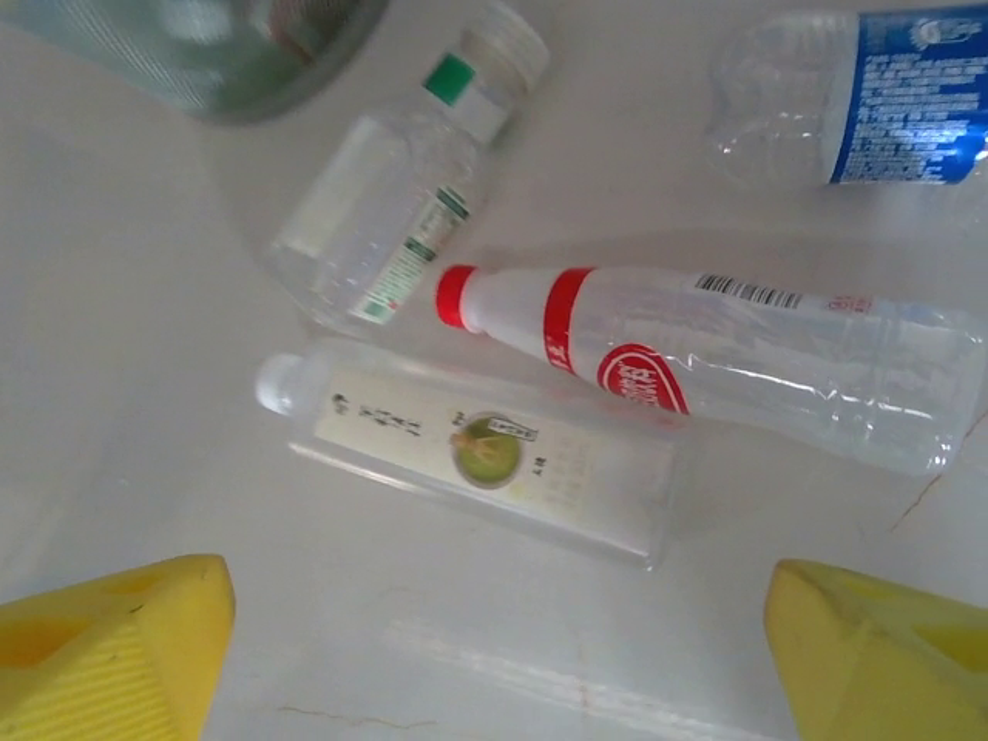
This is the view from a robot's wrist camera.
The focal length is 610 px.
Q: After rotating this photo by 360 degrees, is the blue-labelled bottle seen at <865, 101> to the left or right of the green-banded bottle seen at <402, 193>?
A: right
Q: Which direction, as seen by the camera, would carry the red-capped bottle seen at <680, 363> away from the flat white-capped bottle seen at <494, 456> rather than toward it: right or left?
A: right
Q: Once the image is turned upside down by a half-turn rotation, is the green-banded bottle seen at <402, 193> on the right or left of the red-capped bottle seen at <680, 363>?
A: right
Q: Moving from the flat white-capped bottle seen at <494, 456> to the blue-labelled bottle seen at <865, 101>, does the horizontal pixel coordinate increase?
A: yes
